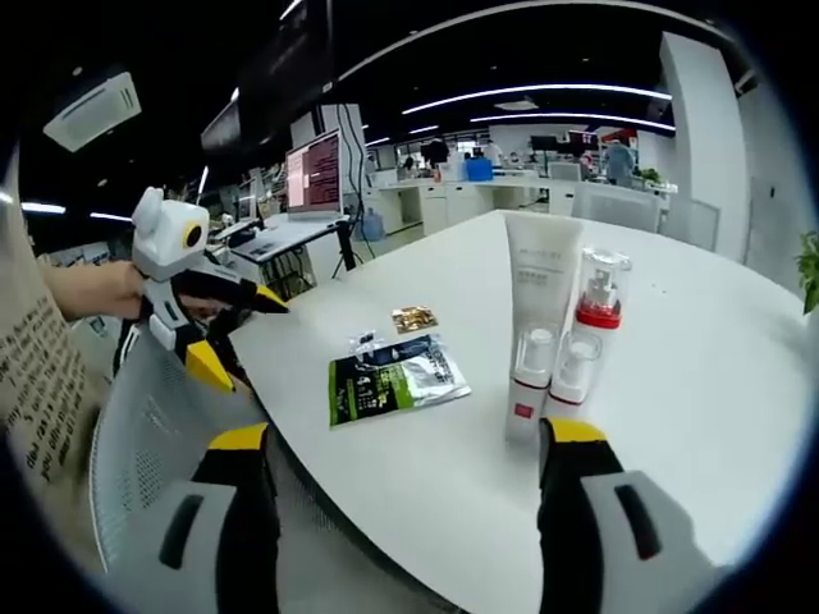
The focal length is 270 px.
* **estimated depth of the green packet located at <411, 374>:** 31.7 cm
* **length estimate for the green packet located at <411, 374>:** 15.8 cm
